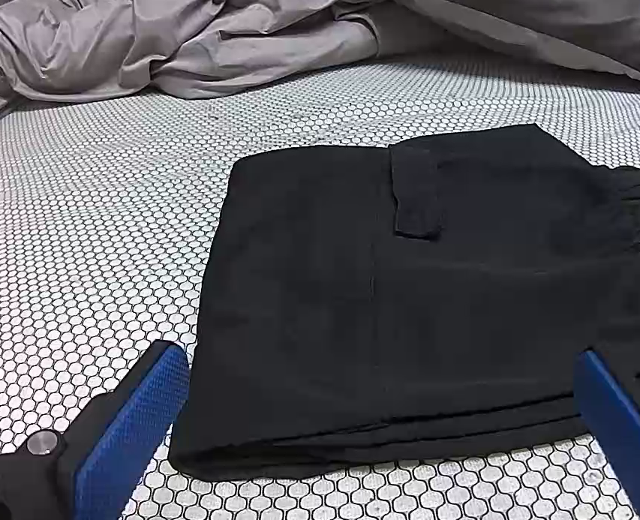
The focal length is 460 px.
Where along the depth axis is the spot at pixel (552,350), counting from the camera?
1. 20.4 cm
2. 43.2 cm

1

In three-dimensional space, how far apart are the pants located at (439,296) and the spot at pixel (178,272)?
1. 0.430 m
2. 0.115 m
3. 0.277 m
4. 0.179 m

4

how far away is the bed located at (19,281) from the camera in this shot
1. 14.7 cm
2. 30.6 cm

2

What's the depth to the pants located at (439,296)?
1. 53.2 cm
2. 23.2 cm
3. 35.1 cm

2

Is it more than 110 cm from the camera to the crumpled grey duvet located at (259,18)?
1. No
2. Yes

1

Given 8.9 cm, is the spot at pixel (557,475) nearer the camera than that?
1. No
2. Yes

1

